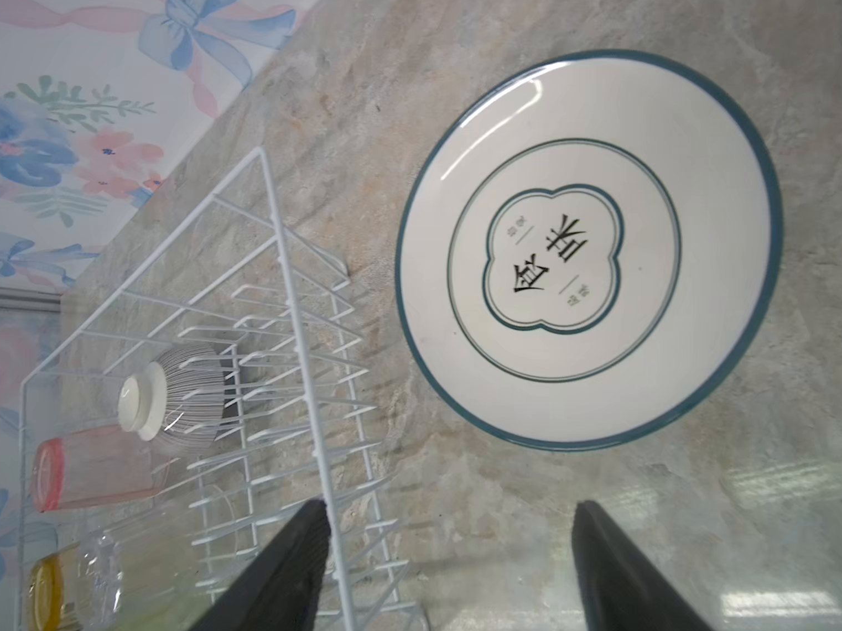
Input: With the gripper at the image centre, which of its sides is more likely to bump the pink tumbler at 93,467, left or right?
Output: Left
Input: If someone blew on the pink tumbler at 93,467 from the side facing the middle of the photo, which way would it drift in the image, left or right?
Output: Left
